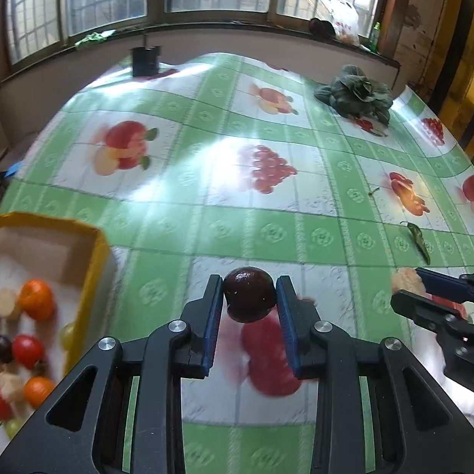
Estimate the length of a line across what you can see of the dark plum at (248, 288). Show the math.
Actual size ≈ 2.9 cm
Opposite edges: (244, 266), (255, 321)
Size in the image = √((255 − 244)² + (321 − 266)²) = 56 px
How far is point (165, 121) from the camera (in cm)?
29.1
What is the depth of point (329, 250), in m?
0.217
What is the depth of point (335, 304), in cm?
18.4
